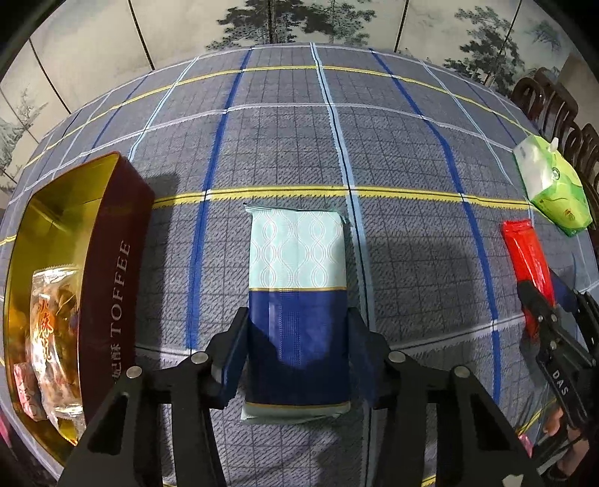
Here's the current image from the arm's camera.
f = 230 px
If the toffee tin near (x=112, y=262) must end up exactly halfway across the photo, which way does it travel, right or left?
right
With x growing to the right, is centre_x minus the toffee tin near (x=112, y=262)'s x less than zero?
no
